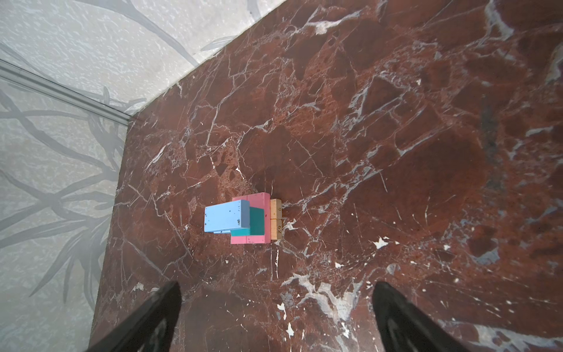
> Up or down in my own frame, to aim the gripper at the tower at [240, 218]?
down
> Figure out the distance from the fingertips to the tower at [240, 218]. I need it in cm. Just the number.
12
